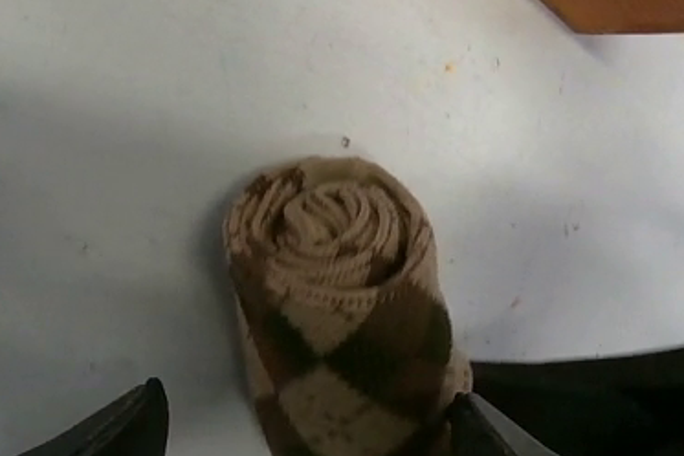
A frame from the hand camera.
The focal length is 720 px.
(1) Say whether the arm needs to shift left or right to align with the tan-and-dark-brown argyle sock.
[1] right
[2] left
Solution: [1]
